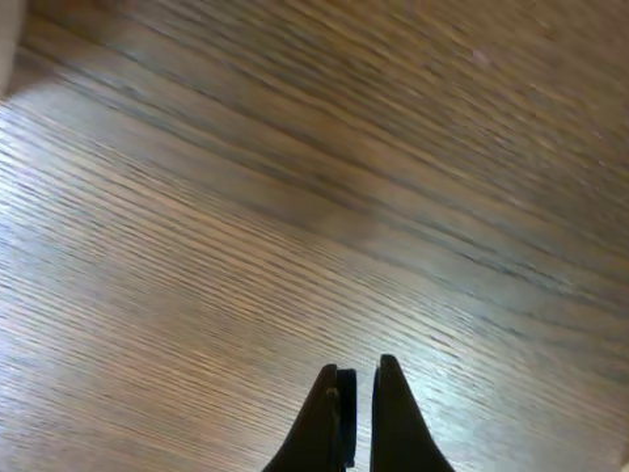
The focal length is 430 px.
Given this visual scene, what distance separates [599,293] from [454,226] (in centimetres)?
4.7

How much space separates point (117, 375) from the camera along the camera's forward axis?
141 mm

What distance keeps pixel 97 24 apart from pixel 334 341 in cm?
10.0

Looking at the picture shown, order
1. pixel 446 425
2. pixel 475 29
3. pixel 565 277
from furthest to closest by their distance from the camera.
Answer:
pixel 446 425 → pixel 565 277 → pixel 475 29

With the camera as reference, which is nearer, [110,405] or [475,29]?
[475,29]

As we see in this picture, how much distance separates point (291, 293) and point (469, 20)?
0.081m

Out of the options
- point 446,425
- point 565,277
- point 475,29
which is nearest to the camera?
point 475,29

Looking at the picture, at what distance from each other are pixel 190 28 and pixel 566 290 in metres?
0.116

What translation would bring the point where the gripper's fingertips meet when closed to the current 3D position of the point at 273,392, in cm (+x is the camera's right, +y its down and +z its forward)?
(-2.0, 1.7, 4.4)

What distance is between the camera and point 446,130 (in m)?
0.099

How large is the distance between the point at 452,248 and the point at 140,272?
8.7 cm

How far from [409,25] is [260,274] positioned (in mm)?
73

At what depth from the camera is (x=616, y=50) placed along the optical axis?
88 millimetres

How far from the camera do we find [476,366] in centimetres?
12.7

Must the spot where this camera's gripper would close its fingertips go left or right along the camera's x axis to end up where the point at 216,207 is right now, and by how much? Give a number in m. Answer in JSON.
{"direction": "left", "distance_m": 0.032}

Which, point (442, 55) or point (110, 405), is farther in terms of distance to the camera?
point (110, 405)

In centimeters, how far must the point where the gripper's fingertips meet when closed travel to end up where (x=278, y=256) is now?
4.0

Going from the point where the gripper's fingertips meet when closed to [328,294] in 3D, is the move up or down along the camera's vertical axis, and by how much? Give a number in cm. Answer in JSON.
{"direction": "up", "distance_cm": 1.7}

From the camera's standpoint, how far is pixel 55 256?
0.405ft

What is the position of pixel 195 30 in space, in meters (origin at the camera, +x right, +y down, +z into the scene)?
(-0.026, -0.045, 0.095)

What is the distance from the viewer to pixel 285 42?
0.310 ft

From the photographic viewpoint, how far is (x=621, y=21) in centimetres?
8.6

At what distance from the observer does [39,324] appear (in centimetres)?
13.5

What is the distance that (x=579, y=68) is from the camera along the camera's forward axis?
0.298 feet

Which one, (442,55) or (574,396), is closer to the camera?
(442,55)

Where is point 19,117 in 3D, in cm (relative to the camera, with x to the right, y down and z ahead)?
(-7.1, -2.8, 10.7)

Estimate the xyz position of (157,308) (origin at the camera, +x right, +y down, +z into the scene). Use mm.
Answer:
(-46, 21, 128)
